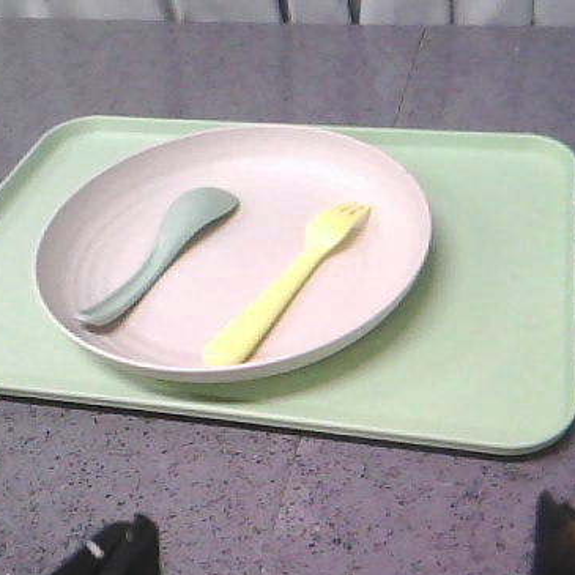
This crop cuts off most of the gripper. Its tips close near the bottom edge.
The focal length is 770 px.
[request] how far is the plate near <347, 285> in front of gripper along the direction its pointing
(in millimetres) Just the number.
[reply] 330
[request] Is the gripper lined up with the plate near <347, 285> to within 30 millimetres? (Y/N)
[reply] N.
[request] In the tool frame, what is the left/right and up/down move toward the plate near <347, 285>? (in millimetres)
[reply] right by 7 and down by 44
